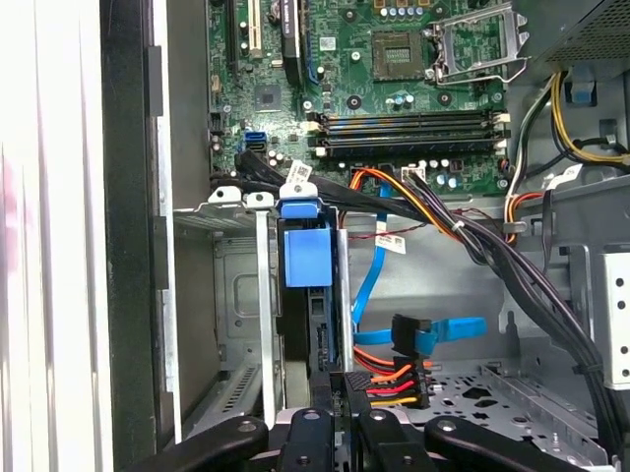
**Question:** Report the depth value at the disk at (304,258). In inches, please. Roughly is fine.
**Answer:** About 7 in

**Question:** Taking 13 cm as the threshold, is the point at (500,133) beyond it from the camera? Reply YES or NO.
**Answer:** YES

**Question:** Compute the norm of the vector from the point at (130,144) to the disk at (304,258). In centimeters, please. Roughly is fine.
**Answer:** About 9 cm

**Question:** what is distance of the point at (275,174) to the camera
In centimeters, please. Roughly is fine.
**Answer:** About 26 cm

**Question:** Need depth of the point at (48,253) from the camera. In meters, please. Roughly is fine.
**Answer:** About 0.34 m

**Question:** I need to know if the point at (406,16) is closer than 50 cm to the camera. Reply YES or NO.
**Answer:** YES

